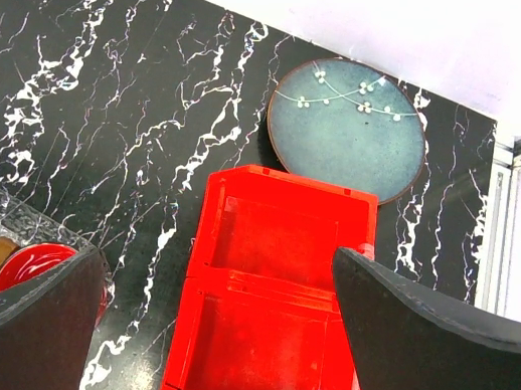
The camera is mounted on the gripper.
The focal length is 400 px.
Q1. To get my fingers lined up with the blue-green plate @ (346,129), which way and how far do I move sideways?
A: 0.166m to the right B: 0.166m to the left
A1. A

Q2. How far the fingers are from the red compartment bin @ (281,295)?
A: 0.238m B: 0.393m C: 1.075m D: 0.650m
A2. A

Q3. how far ahead along the gripper direction is the blue-green plate @ (346,129)
A: 0.219m B: 0.337m
A3. B

